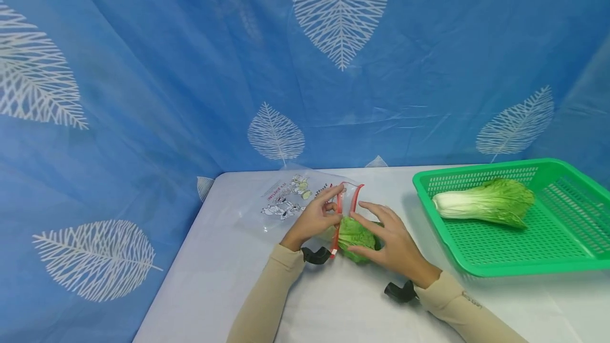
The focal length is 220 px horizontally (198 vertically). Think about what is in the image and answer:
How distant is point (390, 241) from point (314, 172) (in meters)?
0.335

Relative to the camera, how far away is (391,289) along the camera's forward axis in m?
0.431

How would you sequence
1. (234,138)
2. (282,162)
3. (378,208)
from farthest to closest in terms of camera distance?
(282,162), (234,138), (378,208)

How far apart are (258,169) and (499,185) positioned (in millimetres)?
654

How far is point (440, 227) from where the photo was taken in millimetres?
444

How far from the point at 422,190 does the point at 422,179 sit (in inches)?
1.83

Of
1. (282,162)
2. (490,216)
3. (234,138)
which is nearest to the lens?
(490,216)

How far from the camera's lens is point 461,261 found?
0.398m

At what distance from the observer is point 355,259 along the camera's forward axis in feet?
1.616

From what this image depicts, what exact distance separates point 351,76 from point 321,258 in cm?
44.8

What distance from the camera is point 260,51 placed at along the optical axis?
0.477 metres

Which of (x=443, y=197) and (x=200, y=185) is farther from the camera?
(x=200, y=185)

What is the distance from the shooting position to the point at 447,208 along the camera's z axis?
0.519 m

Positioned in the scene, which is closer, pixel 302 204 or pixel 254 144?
pixel 302 204

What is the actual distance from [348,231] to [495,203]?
33.8cm

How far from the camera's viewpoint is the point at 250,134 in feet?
2.110

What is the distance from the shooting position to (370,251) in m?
0.421

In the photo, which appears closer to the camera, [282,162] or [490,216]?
[490,216]

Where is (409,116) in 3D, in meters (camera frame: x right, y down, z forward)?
(0.276, -0.160, 0.577)

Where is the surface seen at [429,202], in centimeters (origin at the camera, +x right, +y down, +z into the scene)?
(27.6, 7.4, 48.7)

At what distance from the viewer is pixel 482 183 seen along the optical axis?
0.535 meters

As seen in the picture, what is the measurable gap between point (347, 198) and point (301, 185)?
0.438 ft

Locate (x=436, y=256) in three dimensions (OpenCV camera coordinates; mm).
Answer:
(298, 210, 496)
